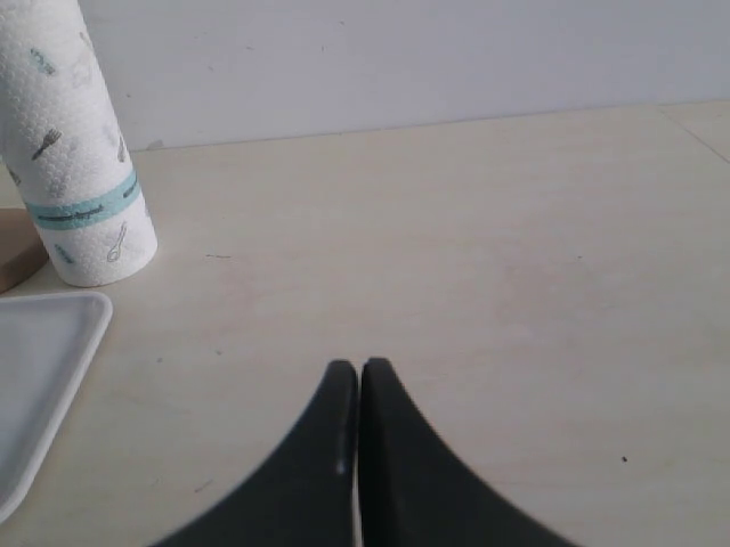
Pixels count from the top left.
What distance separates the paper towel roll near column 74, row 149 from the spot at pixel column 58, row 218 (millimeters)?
55 millimeters
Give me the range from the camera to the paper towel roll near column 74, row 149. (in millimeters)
393 millimeters
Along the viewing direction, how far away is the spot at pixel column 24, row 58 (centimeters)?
35.1 centimeters
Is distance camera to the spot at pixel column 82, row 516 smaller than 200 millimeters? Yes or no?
no
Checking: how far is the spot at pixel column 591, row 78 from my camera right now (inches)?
26.0 inches
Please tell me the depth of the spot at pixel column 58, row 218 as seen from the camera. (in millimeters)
414 millimeters
